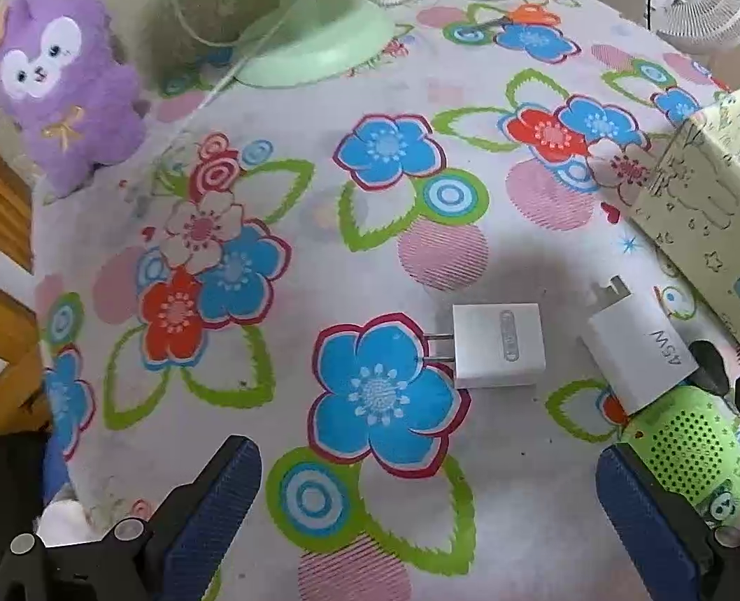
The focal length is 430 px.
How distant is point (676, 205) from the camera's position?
0.201 metres

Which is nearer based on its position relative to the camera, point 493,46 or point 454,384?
point 454,384

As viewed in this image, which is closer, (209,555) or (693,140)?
(209,555)

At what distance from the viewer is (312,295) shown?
0.259 meters

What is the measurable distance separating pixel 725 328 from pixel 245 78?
0.457m

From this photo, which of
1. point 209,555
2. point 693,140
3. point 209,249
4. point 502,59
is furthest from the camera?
point 502,59

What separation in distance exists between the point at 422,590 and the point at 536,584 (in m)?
0.058

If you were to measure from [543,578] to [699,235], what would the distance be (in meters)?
0.210

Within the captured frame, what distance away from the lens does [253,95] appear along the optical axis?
1.200 ft

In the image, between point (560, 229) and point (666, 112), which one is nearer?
point (560, 229)

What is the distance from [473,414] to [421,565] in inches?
3.29

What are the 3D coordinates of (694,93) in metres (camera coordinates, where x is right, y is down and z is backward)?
(0.319, -0.220, -0.306)

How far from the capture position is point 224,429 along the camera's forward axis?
230 mm

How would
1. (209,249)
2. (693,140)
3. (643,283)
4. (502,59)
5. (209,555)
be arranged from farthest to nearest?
(502,59) → (209,249) → (643,283) → (693,140) → (209,555)

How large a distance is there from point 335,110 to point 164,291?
0.196m

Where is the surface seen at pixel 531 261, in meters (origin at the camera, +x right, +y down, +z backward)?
(0.097, -0.024, -0.247)

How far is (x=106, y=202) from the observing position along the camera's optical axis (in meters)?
0.336

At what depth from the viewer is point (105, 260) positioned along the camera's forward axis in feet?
0.998

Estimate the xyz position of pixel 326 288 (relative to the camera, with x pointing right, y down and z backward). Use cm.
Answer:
(-2.7, -0.7, -26.0)

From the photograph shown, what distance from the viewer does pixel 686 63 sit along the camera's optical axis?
33.2 centimetres

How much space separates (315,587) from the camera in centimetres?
18.5

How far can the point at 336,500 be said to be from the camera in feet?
0.670

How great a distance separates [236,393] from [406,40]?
0.359 meters
